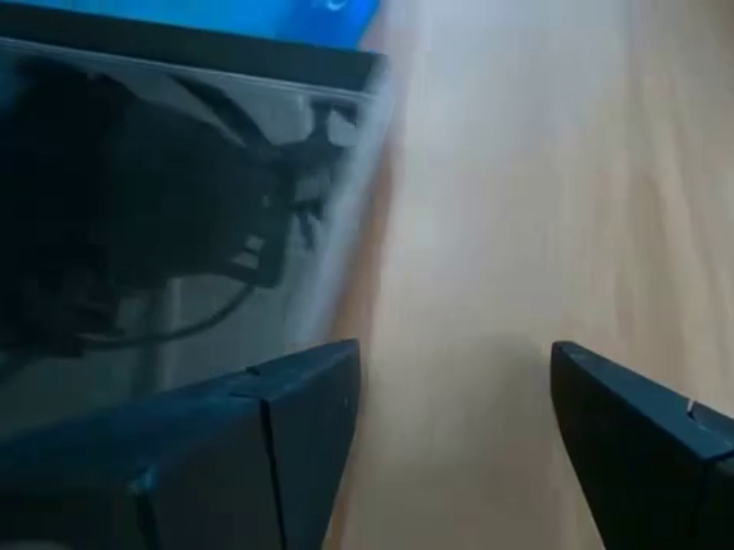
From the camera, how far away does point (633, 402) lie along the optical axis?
0.232ft

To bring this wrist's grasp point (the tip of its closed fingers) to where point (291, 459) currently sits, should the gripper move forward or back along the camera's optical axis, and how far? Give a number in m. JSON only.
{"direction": "back", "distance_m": 0.042}

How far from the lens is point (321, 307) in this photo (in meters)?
0.12

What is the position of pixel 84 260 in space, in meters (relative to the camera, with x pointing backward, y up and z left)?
(-0.125, 0.003, 0.067)

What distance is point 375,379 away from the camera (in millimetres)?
114

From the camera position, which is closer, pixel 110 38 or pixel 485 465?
pixel 485 465

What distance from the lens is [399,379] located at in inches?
4.50

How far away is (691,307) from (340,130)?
0.10 metres

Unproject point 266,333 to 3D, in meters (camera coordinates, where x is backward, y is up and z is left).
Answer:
(-0.114, -0.013, 0.022)

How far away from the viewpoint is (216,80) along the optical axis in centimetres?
14.0

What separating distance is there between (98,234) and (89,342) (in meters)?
0.03

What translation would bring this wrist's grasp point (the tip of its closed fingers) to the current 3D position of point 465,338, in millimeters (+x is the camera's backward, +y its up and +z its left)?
(-10, 4, -3)

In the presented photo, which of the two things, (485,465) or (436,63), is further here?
(436,63)

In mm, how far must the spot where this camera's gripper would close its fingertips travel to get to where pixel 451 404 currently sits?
12

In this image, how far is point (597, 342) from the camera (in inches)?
4.42

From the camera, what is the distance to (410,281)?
0.12 m

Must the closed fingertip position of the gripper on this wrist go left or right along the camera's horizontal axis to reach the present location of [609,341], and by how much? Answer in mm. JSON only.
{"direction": "right", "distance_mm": 36}

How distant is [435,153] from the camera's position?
0.445 ft

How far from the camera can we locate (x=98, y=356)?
0.376 feet

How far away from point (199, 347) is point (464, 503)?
0.221ft

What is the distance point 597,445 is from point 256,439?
57mm

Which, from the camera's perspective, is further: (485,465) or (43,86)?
(43,86)

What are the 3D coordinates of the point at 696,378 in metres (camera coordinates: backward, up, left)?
(-0.107, -0.024, -0.076)

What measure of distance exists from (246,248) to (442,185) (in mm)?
53

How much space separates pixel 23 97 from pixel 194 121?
5.1 centimetres
